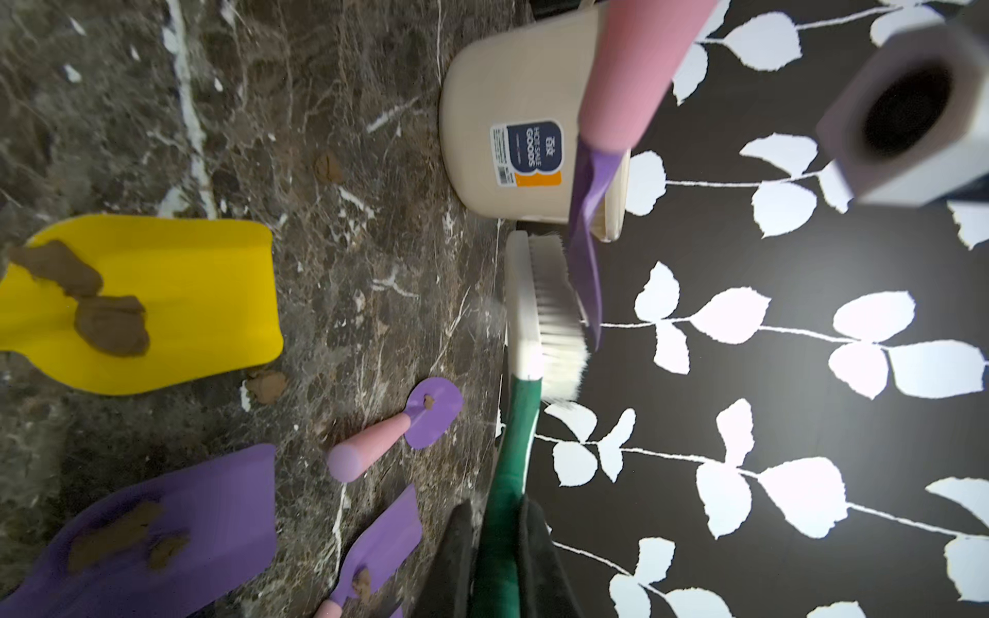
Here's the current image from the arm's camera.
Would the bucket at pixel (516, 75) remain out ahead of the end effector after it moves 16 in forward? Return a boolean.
false

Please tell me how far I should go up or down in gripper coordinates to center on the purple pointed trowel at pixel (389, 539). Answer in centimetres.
down by 23.4 cm

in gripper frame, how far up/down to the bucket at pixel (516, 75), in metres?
up by 0.129 m

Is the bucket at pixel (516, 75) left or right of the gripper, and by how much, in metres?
right by 0.021 m

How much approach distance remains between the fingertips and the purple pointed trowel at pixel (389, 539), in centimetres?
14.3 cm

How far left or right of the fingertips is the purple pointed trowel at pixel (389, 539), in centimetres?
left by 9.7 cm

